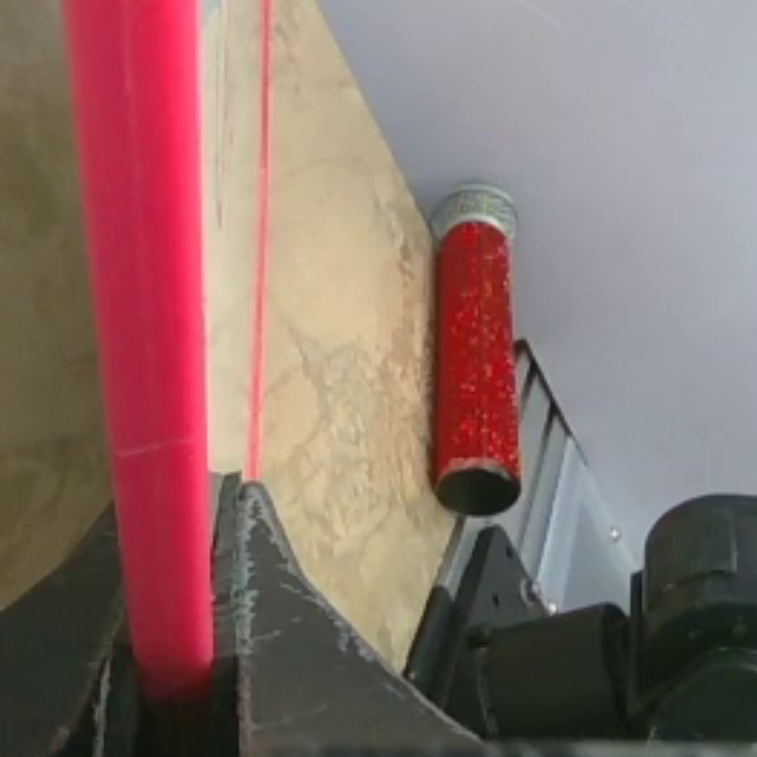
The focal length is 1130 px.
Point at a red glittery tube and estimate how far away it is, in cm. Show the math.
Pixel: (476, 223)
Opposite edges: (438, 349), (510, 349)
Span in the image = 510 - 438 = 72 px
Physical span: about 3.7 cm
Depth = focal length * physical span / span in the image = 1130 * 3.7 / 72 = 58.1 cm
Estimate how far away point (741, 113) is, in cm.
61.9
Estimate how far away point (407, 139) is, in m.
0.68
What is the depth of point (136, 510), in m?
0.09
